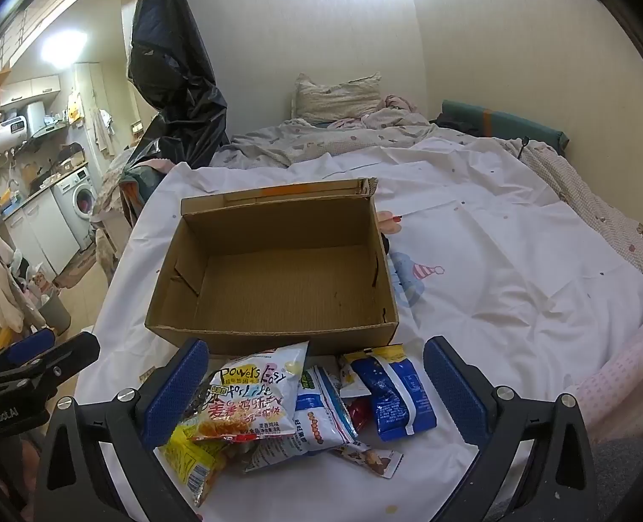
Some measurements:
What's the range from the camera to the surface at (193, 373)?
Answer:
Somewhere near 8.9 centimeters.
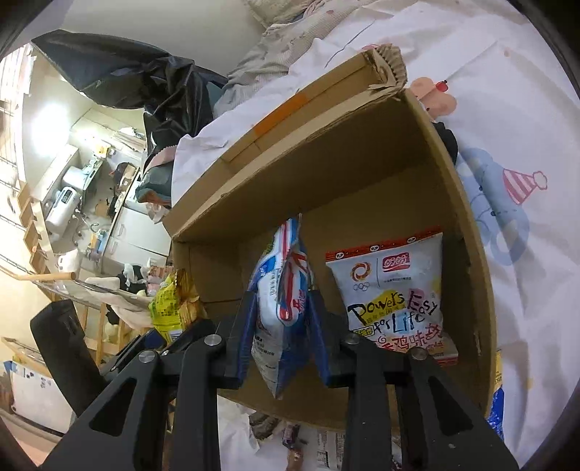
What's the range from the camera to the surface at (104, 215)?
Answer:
Somewhere near 228.3 centimeters.
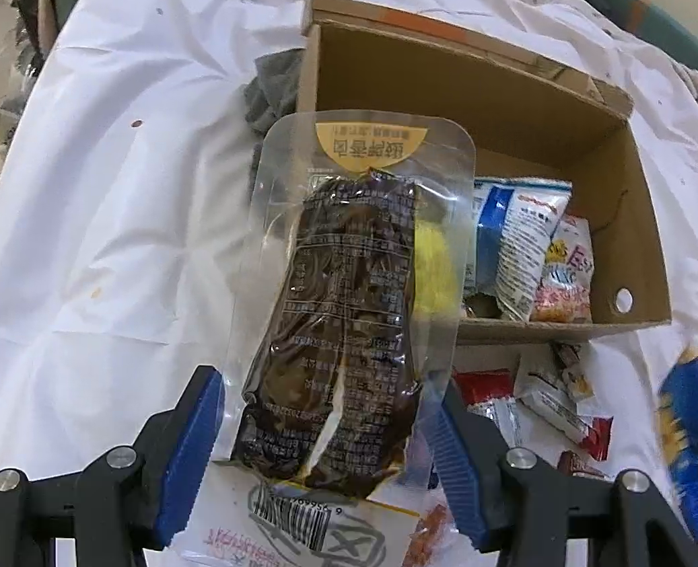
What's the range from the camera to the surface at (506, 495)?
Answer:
Somewhere near 7.0 centimeters.
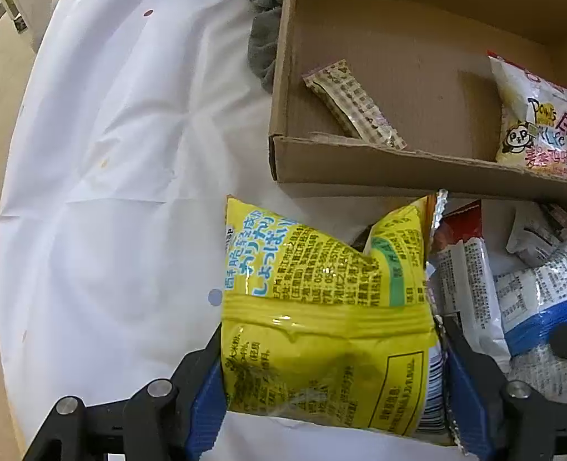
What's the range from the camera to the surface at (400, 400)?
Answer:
Somewhere near 8.0 centimeters.
